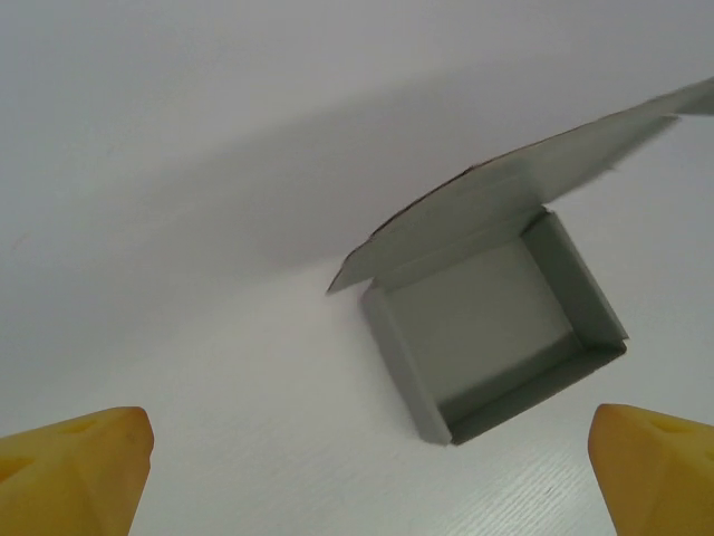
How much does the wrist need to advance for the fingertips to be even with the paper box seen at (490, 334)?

About 20.0 centimetres.

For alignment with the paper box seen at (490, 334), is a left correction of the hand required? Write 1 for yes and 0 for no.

0

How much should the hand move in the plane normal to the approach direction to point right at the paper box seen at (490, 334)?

Right 9.5 centimetres, then down 11.3 centimetres.

